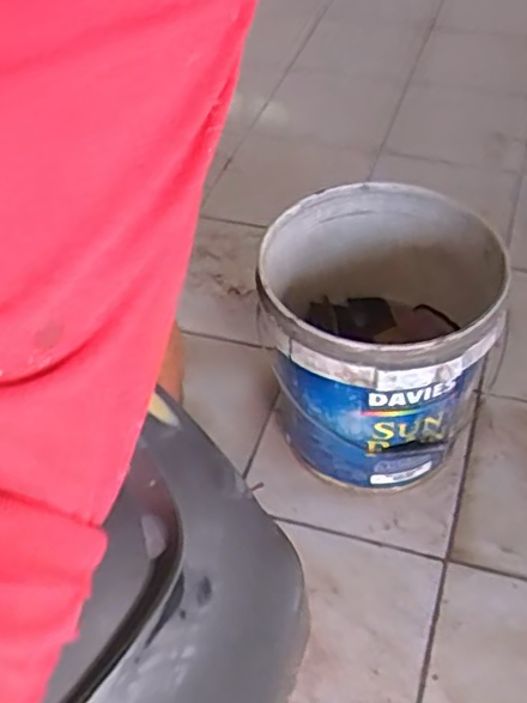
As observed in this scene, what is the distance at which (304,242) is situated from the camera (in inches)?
40.39

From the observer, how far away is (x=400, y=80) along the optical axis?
71.93 inches

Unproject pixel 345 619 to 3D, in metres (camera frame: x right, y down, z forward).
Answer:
(0.102, 0.331, 0.916)

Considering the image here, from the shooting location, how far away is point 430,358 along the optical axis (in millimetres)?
800

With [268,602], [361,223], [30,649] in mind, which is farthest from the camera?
[361,223]

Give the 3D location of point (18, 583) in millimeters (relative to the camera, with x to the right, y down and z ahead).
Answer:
(-74, 71, 232)

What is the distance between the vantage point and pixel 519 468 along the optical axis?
41.30 inches

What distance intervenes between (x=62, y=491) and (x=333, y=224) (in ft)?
2.699

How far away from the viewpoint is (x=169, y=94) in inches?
8.17

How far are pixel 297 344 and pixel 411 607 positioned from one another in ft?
1.206

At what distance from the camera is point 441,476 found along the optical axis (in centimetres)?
105.8

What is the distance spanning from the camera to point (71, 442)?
23.7 centimetres

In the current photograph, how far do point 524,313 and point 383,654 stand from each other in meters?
0.612

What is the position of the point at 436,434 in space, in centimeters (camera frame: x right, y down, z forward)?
(22.2, 10.6, 95.4)

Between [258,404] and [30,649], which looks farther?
[258,404]

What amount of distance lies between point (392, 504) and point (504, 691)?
0.272 m

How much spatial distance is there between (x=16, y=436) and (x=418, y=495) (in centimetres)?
88.4

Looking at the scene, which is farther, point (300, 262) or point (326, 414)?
point (300, 262)

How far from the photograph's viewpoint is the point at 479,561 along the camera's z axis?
3.181 feet

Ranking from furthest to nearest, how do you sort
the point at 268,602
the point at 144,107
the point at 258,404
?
the point at 258,404
the point at 268,602
the point at 144,107

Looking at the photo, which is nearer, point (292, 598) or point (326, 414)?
point (292, 598)

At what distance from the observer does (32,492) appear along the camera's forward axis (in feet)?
0.772

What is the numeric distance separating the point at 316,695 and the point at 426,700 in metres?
0.128
